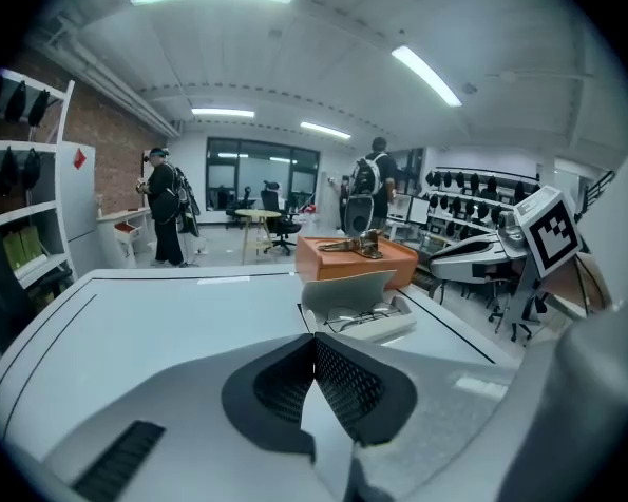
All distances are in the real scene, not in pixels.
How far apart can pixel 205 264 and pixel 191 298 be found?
2.283m

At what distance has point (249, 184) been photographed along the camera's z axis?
4.440 m

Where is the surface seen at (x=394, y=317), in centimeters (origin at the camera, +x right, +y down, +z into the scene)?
(11.4, 9.6, 20.3)

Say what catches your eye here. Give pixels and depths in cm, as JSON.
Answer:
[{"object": "case", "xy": [359, 308], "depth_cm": 23.6}]

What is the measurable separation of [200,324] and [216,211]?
16.666ft

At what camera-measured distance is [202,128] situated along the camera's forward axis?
10.619 ft

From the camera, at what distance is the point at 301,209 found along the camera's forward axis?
5262 mm

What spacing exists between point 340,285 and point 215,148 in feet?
17.823

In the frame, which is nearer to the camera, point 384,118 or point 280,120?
point 384,118

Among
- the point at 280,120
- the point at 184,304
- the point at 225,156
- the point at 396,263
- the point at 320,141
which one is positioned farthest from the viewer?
the point at 320,141

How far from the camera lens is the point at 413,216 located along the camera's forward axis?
2.381 metres

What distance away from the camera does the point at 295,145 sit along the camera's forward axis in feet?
14.533

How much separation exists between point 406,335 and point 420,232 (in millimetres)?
3323

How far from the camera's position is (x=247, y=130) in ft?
12.468

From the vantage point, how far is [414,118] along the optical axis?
2310mm

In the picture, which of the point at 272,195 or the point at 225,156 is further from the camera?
the point at 225,156

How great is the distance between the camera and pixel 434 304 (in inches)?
10.88

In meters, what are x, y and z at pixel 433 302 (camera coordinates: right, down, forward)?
(0.253, 0.109, 0.283)
